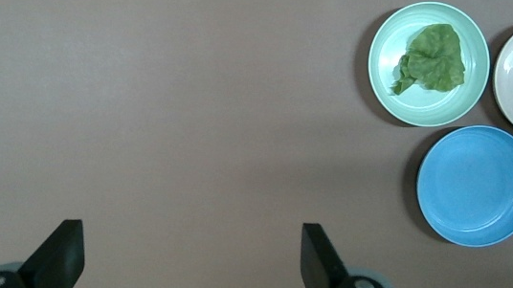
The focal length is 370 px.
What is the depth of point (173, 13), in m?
0.59
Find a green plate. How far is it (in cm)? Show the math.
Location: (420, 106)
Edges: (429, 2), (429, 125)
Size in pixels = 125 - 2 = 123 px
Actual size ~ 19.8 cm
Depth = focal length * actual size / size in pixels = 370 * 19.8 / 123 = 59.6 cm
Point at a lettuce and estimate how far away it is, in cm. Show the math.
Location: (431, 62)
Edges: (399, 60), (460, 56)
Size in pixels = sqrt((460 - 399)**2 + (60 - 56)**2) = 61 px
Actual size ~ 9.5 cm
Depth = focal length * actual size / size in pixels = 370 * 9.5 / 61 = 57.6 cm
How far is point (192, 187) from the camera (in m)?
0.60
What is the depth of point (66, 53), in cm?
58.4
